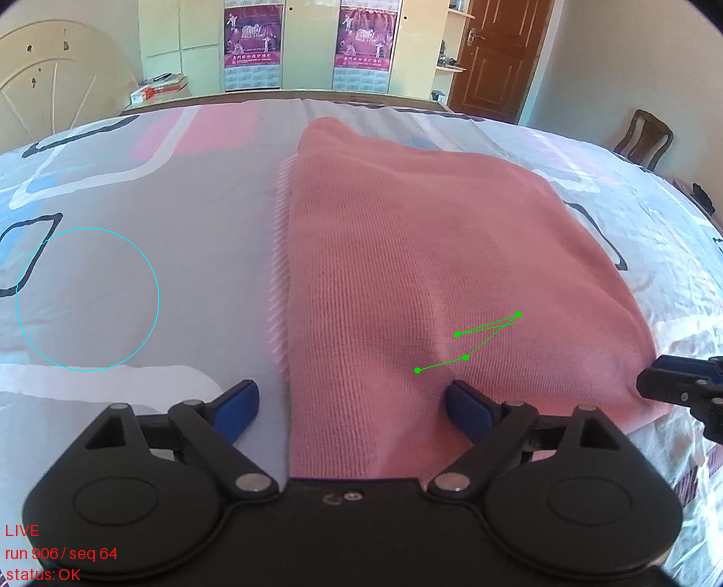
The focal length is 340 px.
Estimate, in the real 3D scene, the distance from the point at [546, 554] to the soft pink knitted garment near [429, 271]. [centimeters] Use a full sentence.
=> The point at [546, 554] and the soft pink knitted garment near [429, 271] are 13.7 cm apart.
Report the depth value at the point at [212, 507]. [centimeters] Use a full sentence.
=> The point at [212, 507] has a depth from the camera of 5.0 cm.
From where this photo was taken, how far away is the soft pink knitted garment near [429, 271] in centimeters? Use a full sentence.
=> The soft pink knitted garment near [429, 271] sits 16.1 cm from the camera.
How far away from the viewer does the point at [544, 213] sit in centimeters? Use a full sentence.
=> The estimated depth of the point at [544, 213] from the camera is 23.4 cm.
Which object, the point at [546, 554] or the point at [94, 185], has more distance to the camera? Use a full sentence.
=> Comparing the point at [94, 185] and the point at [546, 554], the more distant object is the point at [94, 185].
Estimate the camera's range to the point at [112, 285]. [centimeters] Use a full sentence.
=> The camera is separated from the point at [112, 285] by 18.3 cm.
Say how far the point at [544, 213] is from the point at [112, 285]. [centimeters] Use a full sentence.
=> The estimated distance from the point at [112, 285] to the point at [544, 213] is 32.7 cm.
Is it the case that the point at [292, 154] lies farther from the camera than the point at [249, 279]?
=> Yes.
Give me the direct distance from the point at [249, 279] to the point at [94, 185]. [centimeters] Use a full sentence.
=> The segment joining the point at [249, 279] and the point at [94, 185] has a length of 24.3 cm.
